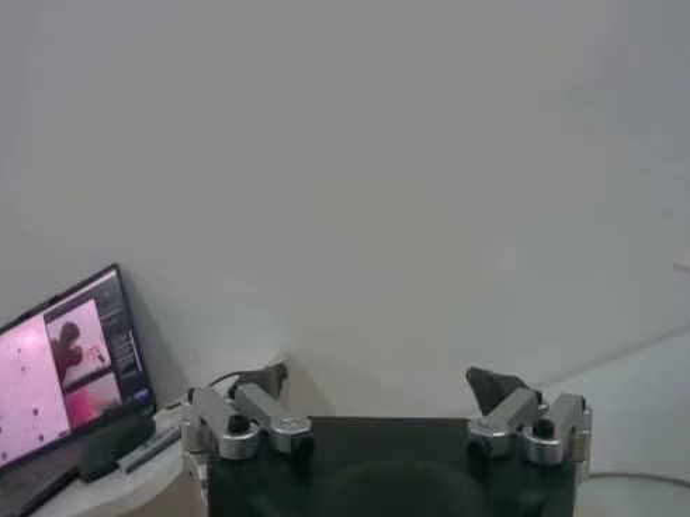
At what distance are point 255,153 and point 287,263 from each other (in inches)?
6.33

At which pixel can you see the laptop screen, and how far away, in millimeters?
[56,368], 732 millimeters

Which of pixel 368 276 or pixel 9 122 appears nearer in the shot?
pixel 368 276

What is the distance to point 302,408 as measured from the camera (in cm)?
68.4

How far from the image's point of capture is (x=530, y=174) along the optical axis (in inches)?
23.07

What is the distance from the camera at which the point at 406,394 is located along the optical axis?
25.60 inches

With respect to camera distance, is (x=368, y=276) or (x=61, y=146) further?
(x=61, y=146)

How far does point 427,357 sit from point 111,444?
0.394 m

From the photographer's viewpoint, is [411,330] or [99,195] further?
[99,195]

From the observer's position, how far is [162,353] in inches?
28.49

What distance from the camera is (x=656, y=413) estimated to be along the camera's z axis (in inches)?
17.30

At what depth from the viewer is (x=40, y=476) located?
55.5 centimetres

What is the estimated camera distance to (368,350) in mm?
655

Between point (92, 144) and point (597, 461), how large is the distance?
77.5cm

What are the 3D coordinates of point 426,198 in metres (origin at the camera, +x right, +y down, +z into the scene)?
(0.109, -0.079, 0.617)

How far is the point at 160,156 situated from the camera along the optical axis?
69.1 centimetres

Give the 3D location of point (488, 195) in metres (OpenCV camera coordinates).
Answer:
(0.187, -0.081, 0.599)

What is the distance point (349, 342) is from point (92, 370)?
1.308 feet
